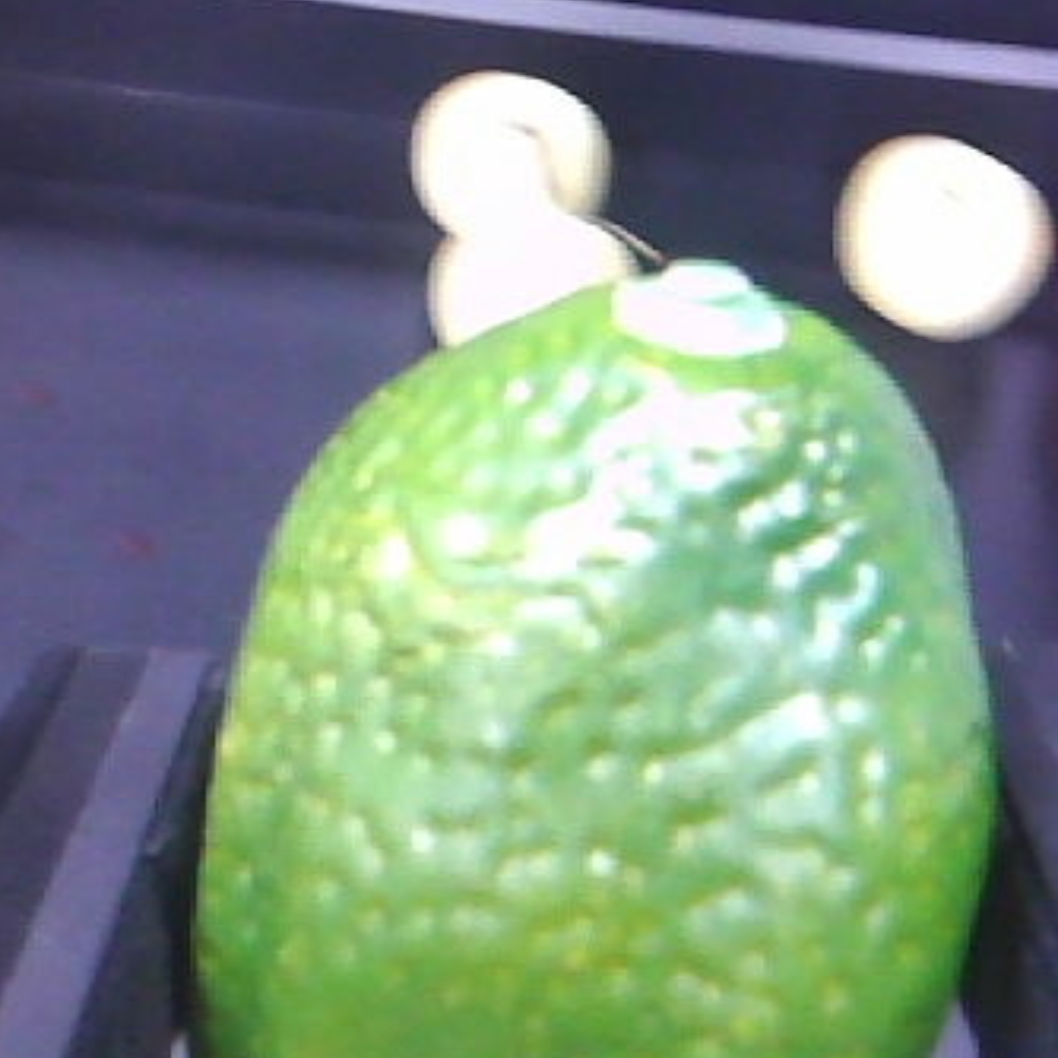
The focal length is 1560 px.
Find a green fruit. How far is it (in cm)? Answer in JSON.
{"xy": [600, 828], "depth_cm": 9.6}
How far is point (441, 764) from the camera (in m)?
0.098
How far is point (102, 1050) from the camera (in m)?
0.087
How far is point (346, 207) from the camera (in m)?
0.749
